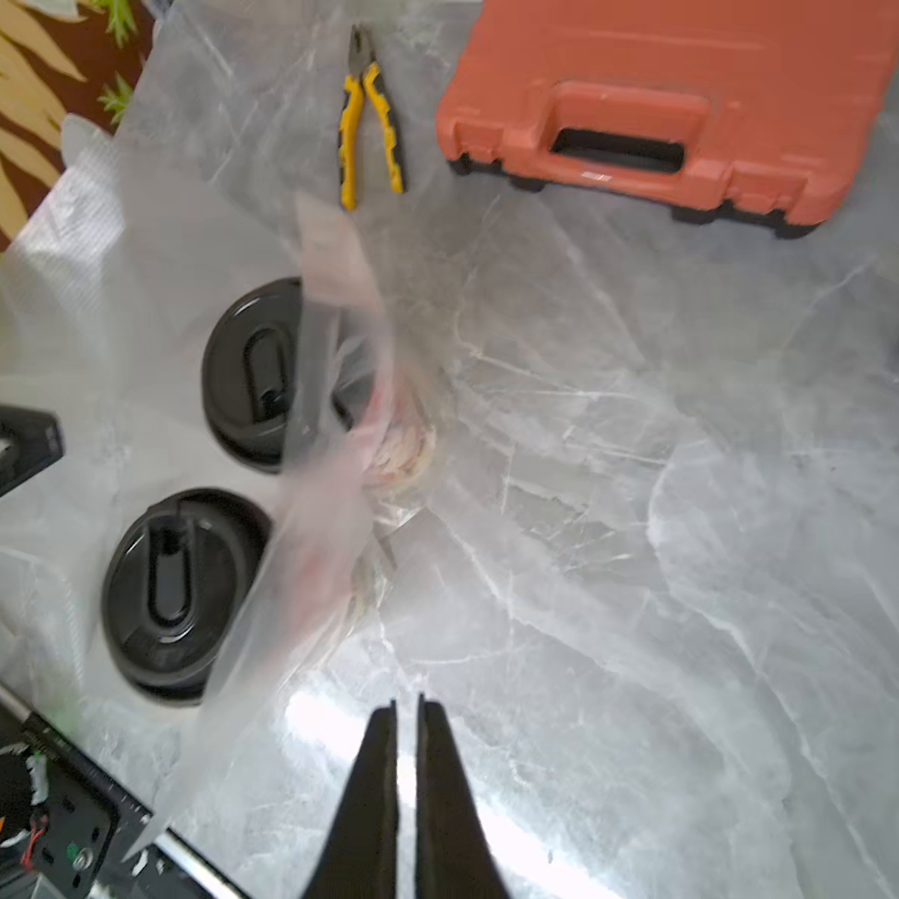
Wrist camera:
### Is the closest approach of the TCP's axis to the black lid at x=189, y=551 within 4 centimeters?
No

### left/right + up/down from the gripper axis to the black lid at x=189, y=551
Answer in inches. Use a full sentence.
To line the gripper up with the black lid at x=189, y=551 in its own frame, it should move 3.5 inches left and 1.8 inches down.

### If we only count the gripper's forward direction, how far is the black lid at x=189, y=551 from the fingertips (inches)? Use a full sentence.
For the fingertips to be even with the black lid at x=189, y=551, the arm must advance 4.4 inches.

